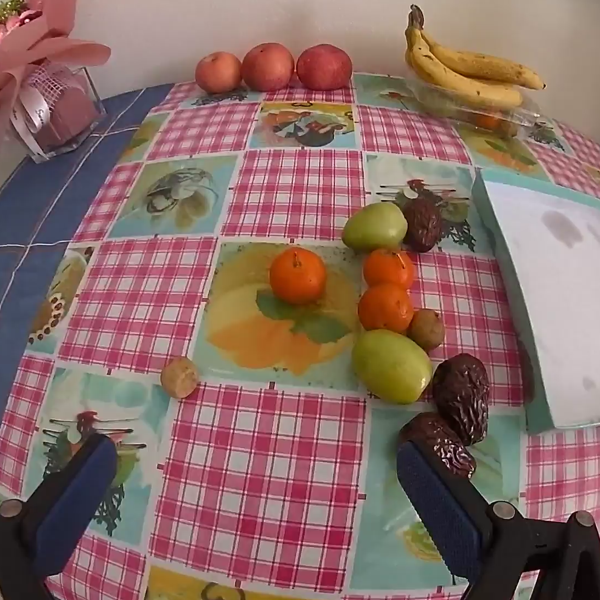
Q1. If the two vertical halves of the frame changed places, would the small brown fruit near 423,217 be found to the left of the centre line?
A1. Yes.

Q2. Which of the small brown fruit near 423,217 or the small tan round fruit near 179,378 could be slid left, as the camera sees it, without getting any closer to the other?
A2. The small tan round fruit.

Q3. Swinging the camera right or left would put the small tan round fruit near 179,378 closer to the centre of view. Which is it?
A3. Left.

